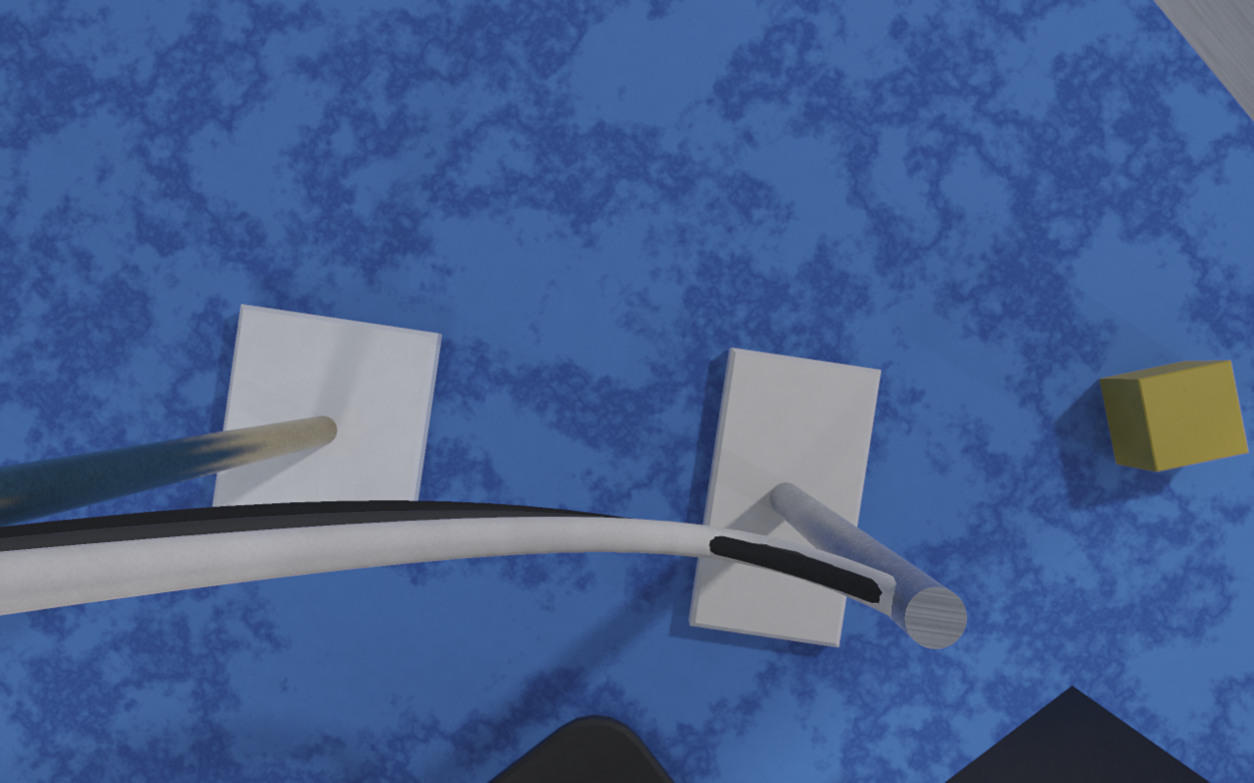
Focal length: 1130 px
<question>Between pixel (233, 555) and pixel (391, 409), which is further from where the shot was taken?</question>
<answer>pixel (391, 409)</answer>
<question>What's the distance to the block at (1174, 415) from the camera position in cm?</question>
<answer>48.1 cm</answer>
<question>Tell me the distance from the viewpoint to pixel (261, 586). (Unit: cm)</question>
<answer>52.2 cm</answer>
<question>quick q: pixel (1187, 358) under 100 cm from the cam?</question>
<answer>yes</answer>
<question>What distance separates pixel (653, 564) from the camera in cm?</question>
<answer>52.2 cm</answer>
<question>What's the depth of pixel (347, 471) in this frame in cm?</question>
<answer>50.6 cm</answer>
<question>How far back from the lens is pixel (27, 166) in cm?</question>
<answer>51.7 cm</answer>
